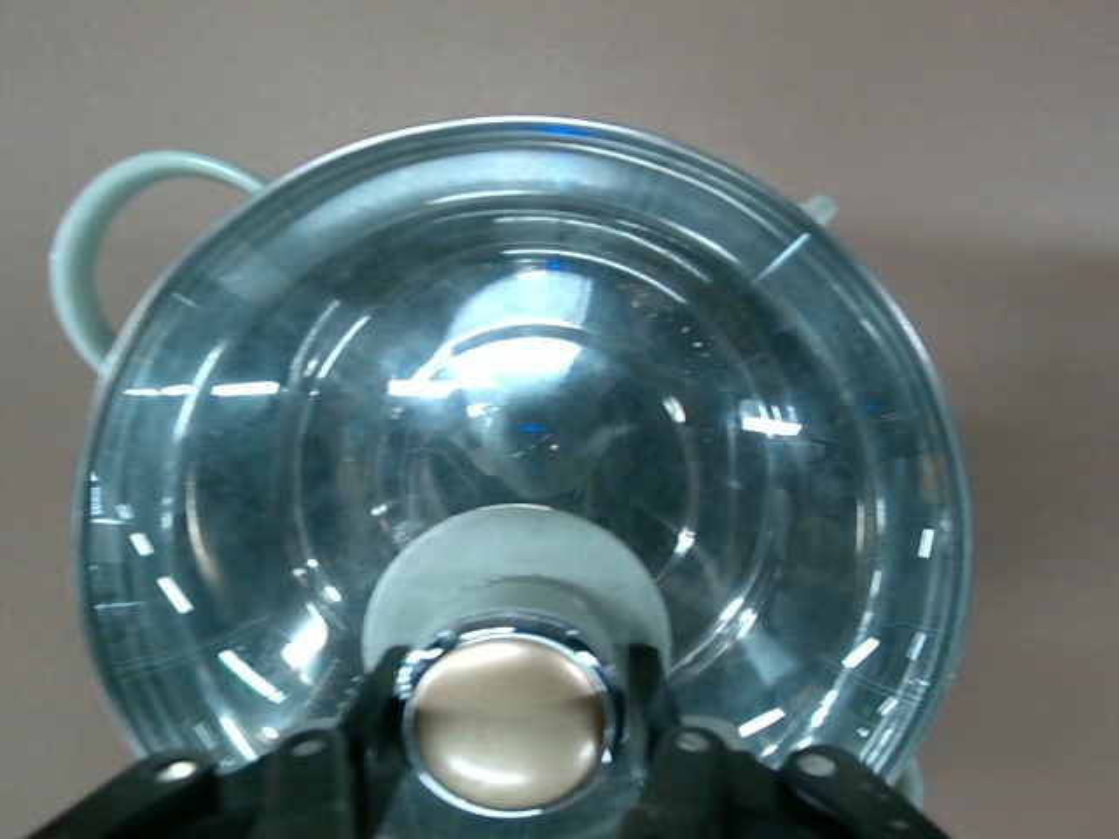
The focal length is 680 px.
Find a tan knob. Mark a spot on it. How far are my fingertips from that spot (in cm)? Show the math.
Where the fingertips would meet: at (522, 683), depth ≈ 16.4 cm
Tan knob: at (511, 721), depth ≈ 13.0 cm
Forward = object depth − fingertip depth = 13.0 − 16.4 = -3.4 cm
Right of the fingertips ≈ 0.0 cm
Down from the fingertips ≈ -0.5 cm
Distance = √(forward² + right² + down²) = √((-3.4)² + 0.0² + (-0.5)²) = 3.4 cm
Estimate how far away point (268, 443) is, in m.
0.20
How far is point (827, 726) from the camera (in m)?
0.20
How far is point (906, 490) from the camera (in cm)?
18.6
